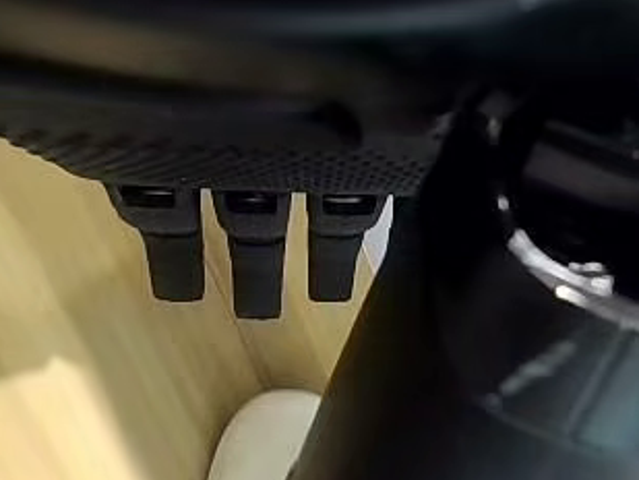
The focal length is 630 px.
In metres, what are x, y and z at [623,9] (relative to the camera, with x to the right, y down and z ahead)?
(0.024, -0.018, 0.051)

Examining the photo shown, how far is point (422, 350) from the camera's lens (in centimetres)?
6.0

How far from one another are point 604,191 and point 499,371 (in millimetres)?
19

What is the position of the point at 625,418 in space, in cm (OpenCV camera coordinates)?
(2.6, 1.5, 5.2)

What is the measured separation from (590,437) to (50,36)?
0.06 meters

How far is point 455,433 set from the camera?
59mm

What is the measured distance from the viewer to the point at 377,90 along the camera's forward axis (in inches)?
2.35

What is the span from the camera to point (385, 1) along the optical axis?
0.168 ft

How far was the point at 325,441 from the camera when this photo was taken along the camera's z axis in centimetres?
7.3

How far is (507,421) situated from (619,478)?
0.01m

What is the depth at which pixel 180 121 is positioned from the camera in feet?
0.22

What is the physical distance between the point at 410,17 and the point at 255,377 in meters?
0.27

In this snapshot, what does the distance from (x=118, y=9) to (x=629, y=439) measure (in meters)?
0.06

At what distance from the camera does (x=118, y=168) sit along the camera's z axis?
81mm

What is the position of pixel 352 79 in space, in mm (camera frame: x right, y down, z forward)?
(3, -14, 58)

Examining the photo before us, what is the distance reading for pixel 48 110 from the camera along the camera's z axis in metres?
0.06

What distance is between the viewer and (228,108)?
0.207ft
